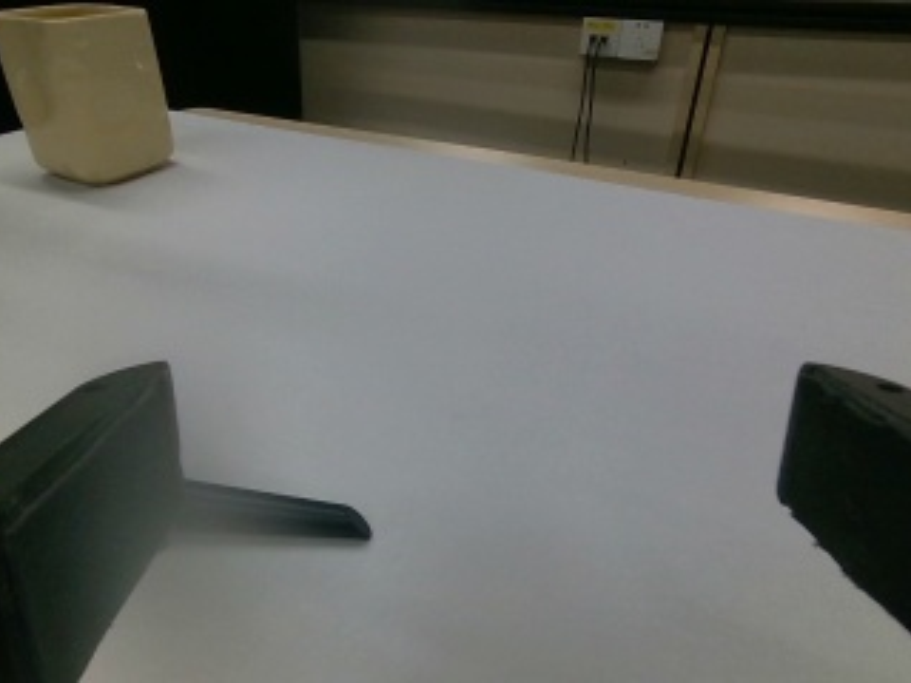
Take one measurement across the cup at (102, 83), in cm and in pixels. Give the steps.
Actual size ≈ 9.9 cm
Opposite edges: (15, 106), (158, 70)
Apparent size = √((158 − 15)² + (106 − 70)²) = 147 px
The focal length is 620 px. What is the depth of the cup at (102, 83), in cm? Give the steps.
Depth = focal length × actual size ÷ apparent size = 620 × 9.9 ÷ 147 = 41.8 cm
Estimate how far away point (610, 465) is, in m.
0.206
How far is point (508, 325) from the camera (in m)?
0.280
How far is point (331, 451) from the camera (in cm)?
21.4
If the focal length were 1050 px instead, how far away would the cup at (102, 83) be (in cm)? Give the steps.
Depth = focal length × actual size ÷ apparent size = 1050 × 9.9 ÷ 147 = 70.7 cm
